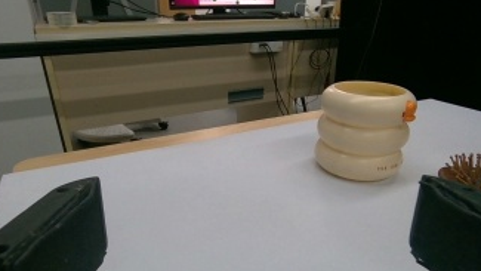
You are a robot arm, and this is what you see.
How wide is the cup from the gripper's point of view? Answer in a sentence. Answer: The width across the cup works out to 0.097 m.
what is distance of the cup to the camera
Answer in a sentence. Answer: The cup sits 0.345 m from the camera.
